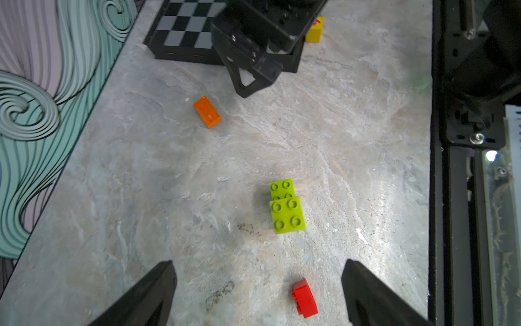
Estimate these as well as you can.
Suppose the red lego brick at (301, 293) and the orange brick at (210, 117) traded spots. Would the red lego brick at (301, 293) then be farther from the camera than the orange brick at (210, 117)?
yes
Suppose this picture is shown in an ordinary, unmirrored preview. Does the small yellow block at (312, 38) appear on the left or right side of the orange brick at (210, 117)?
right
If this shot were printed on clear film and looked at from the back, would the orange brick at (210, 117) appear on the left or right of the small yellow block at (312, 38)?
right
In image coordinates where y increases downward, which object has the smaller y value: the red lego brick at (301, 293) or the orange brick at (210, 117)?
the orange brick
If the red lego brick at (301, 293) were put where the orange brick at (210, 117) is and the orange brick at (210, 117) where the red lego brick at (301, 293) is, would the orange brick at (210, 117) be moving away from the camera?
no
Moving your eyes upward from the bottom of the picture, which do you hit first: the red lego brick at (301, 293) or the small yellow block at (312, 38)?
the red lego brick
